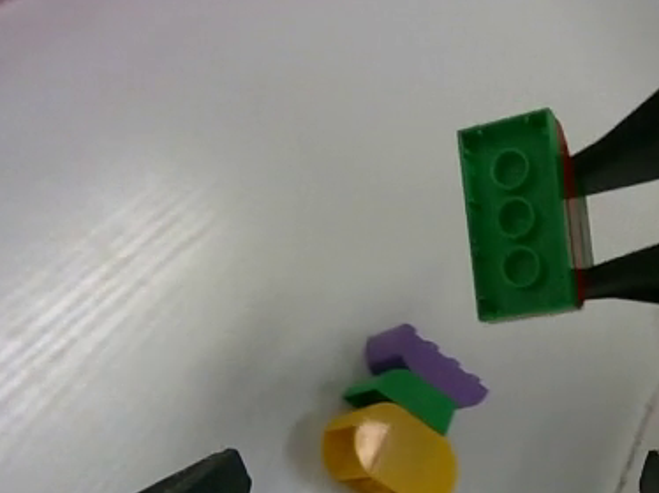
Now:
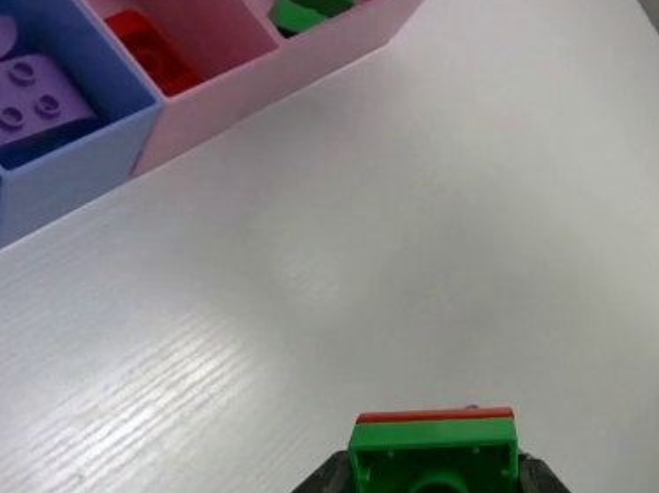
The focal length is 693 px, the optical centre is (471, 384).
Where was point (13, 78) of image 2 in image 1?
out of view
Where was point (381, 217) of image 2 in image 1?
[271, 98]
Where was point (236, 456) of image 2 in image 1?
[116, 415]
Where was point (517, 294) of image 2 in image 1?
[444, 188]
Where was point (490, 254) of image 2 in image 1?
[410, 140]
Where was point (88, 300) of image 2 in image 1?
out of view
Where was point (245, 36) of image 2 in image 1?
out of view
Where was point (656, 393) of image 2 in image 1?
hidden
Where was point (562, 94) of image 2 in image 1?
out of view
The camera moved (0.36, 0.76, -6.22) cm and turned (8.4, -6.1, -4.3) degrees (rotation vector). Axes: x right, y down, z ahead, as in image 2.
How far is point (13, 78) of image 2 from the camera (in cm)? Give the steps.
In image 1: out of view, so can't triangulate
Estimated depth ≈ 28.6 cm
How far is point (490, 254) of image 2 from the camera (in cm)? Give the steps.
In image 1: (410, 140)
Lens distortion: small
With the camera's turn undone = (410, 140) rotated by (-8.4, 6.1, 4.3) degrees = (499, 249)
Disparity in x = 499 - 490 = 9 px, too small to triangulate
Estimated depth ≈ 48.7 cm
